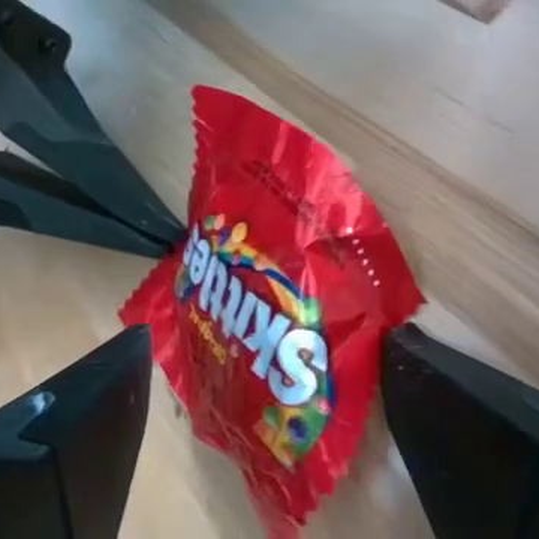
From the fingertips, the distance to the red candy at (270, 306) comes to 1.1 centimetres.
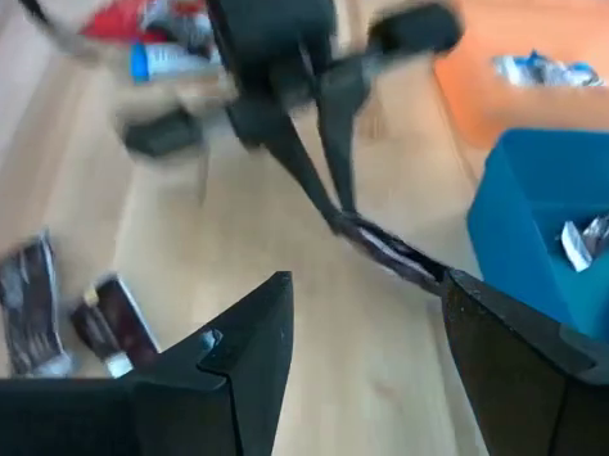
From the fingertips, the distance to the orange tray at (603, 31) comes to 41.2 centimetres.
